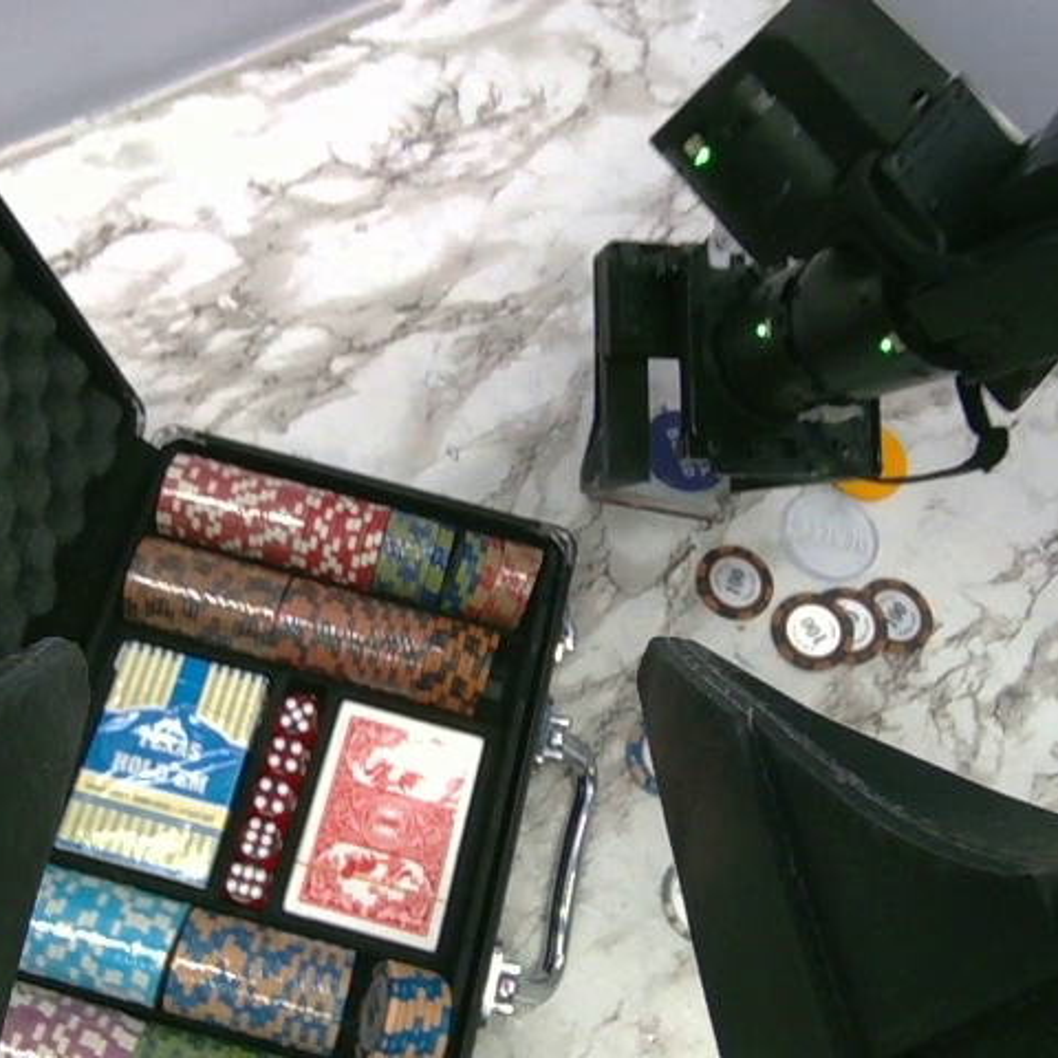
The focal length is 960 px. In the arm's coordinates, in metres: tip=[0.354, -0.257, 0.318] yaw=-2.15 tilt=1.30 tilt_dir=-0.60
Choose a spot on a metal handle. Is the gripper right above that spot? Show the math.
Metal handle: pixel (519, 990)
Where the gripper would land: (345, 860)
Error right in the picture ≈ 0.072 m
Error up in the picture ≈ -0.051 m
Picture right, in the arm's axes = (cos(yaw), sin(yaw)) = (cos(-2.15), sin(-2.15)) = (-0.547, -0.837)
Picture up, in the arm's axes = (-sin(yaw), cos(yaw)) = (0.837, -0.547)
Move = error right * picture right + error up * picture up = 0.072 * (-0.547, -0.837) + (-0.051) * (0.837, -0.547) = (-0.082, -0.032) m
Goal = tip + move = (0.354, -0.257) + (-0.082, -0.032) = (0.272, -0.289) m
Length of the move = sqrt((-0.082)^2 + (-0.032)^2) = 0.088 m
Lined up (within 0.02 m)? 0.088 >= 0.02, so no
